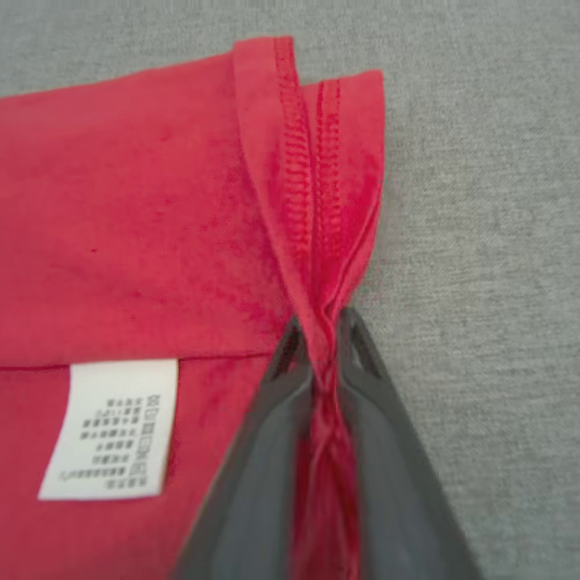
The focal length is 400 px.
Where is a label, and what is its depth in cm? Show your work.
Pixel: (107, 464)
Edges: (100, 499), (117, 362)
Size in pixels = sqrt((117 - 100)^2 + (499 - 362)^2) = 138 px
Real size ≈ 3.0 cm
Depth = focal length * real size / size in pixels = 400 * 3.0 / 138 = 8.7 cm
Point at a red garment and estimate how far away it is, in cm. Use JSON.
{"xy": [111, 220], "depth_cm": 10.2}
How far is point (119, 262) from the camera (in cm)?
10.0
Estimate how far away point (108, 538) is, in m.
0.08
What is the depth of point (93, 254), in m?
0.10
